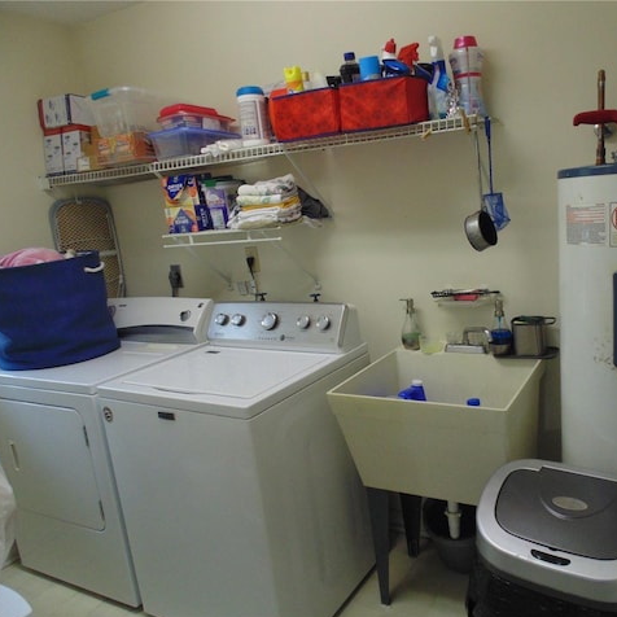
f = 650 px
the copper pipe at pixel (600,108) longest dimension (m): 0.24
the clear plastic storage box at pixel (184,140) vs the cleaning supply bottle at pixel (437,81) closest: cleaning supply bottle
the gray trash can lid vs the copper pipe at pixel (600,108) nearer camera: gray trash can lid
max dimension of the cleaning supply bottle at pixel (437,81) (m): 0.24
distance the cleaning supply bottle at pixel (437,81) to the copper pipe at pixel (600,108) (m): 0.46
the red storage bin at pixel (383,103) real-world length (m): 0.24
